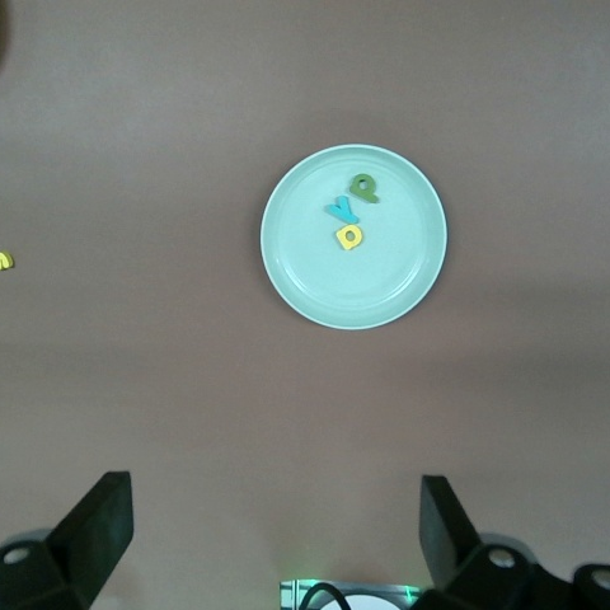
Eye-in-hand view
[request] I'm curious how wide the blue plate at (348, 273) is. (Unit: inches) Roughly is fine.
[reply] Approximately 8 in
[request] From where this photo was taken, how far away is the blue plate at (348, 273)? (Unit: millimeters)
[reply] Approximately 559 mm
